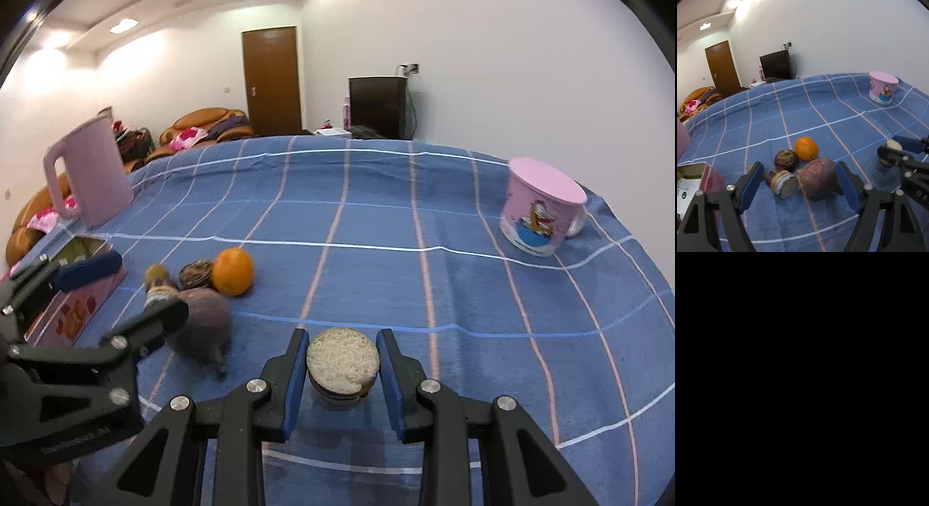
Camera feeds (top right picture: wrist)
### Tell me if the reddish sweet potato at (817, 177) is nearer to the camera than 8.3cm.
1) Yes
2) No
2) No

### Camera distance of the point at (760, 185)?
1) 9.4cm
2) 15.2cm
2) 15.2cm

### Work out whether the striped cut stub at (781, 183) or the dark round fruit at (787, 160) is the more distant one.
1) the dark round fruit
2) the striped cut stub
1) the dark round fruit

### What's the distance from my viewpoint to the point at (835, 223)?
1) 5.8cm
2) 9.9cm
2) 9.9cm

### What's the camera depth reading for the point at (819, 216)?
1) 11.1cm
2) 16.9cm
1) 11.1cm

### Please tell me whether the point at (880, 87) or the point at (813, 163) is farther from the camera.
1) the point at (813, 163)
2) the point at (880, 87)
2) the point at (880, 87)

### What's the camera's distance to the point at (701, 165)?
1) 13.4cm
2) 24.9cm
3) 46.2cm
1) 13.4cm

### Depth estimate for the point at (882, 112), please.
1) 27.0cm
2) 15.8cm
1) 27.0cm

